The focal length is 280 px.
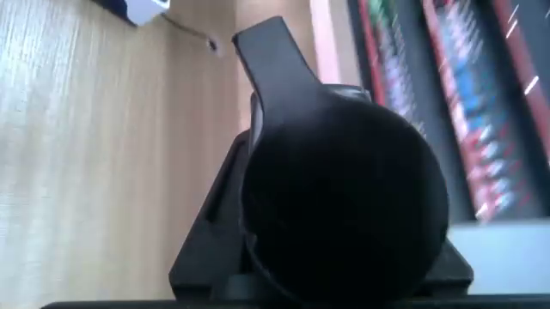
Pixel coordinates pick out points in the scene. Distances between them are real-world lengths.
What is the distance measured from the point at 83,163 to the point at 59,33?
150 millimetres

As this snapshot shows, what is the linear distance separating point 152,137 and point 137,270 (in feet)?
0.589

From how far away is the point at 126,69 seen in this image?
0.387 m

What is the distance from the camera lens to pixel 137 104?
0.393 meters

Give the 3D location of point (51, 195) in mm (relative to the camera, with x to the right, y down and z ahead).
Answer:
(-226, 43, 281)

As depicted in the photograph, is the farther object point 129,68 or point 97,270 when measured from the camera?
point 129,68

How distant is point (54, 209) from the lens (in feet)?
0.926

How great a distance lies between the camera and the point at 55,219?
281mm

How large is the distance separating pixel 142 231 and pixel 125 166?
0.088 m

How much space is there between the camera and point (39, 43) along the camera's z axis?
0.965 ft

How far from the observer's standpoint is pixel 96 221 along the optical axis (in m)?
0.317

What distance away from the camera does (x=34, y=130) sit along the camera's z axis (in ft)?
0.913

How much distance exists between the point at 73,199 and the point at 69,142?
6.3 cm

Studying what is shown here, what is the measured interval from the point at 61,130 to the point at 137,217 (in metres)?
0.135

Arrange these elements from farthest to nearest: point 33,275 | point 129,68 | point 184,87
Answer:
point 184,87
point 129,68
point 33,275

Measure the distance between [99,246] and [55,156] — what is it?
109 mm

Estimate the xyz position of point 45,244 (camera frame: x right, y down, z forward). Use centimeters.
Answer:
(-22.3, 8.9, 27.1)

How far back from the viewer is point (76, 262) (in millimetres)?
292

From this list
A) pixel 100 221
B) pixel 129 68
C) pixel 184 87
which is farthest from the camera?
pixel 184 87

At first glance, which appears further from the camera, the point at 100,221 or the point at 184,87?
the point at 184,87

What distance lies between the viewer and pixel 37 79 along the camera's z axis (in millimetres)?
287

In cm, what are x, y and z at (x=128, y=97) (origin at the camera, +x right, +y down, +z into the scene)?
(-19.9, -7.6, 38.2)

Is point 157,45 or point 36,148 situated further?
point 157,45
